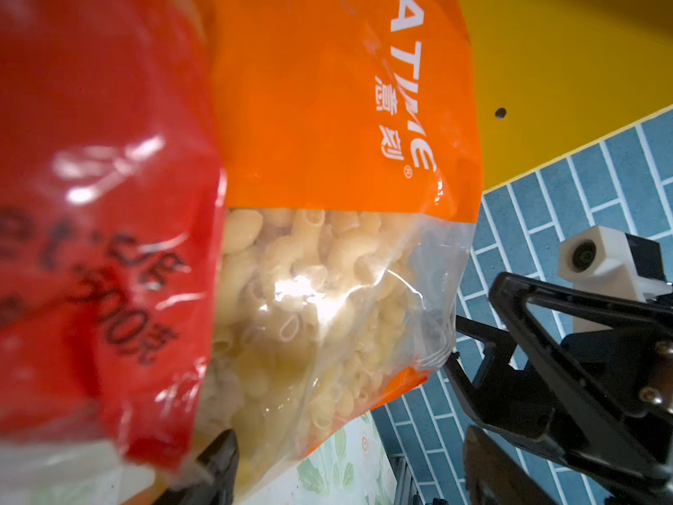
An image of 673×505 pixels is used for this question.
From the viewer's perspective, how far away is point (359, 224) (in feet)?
0.332

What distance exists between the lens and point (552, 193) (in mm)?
414

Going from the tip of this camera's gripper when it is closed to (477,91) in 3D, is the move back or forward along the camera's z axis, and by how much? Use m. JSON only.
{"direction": "forward", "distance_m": 0.080}

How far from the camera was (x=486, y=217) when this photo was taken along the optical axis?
1.474 ft

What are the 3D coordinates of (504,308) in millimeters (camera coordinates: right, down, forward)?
(67, 21, 107)

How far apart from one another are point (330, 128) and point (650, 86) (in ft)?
0.563

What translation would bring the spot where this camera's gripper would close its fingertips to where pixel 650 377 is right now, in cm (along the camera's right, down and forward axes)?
(11.1, -1.6, 0.5)

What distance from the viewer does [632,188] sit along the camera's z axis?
1.249 feet

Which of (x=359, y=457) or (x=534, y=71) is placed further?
(x=359, y=457)

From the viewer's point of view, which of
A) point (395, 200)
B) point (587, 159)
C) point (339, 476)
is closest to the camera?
point (395, 200)

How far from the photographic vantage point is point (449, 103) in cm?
13.6

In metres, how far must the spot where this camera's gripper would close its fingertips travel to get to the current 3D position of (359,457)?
0.391

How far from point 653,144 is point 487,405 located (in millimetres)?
445

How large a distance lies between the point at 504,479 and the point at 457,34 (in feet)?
0.550

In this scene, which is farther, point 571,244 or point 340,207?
point 571,244

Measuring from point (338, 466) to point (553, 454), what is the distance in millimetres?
300

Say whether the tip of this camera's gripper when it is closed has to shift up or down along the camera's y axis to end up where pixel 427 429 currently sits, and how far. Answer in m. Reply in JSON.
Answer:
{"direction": "down", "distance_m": 0.261}

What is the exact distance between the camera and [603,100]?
5.82 inches

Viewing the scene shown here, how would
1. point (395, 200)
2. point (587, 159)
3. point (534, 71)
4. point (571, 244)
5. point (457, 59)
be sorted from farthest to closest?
point (587, 159)
point (571, 244)
point (534, 71)
point (457, 59)
point (395, 200)

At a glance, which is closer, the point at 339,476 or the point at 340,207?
the point at 340,207

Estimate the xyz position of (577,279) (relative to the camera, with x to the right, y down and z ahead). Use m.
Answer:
(0.152, 0.016, 0.170)

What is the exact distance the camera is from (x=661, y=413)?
8.5 centimetres

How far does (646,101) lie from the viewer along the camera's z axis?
14.1cm

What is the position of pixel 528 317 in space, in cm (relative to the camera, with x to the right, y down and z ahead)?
(7.3, 2.3, 10.2)

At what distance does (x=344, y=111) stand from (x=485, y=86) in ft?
0.407

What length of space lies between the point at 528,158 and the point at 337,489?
1.262ft

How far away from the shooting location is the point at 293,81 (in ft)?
0.265
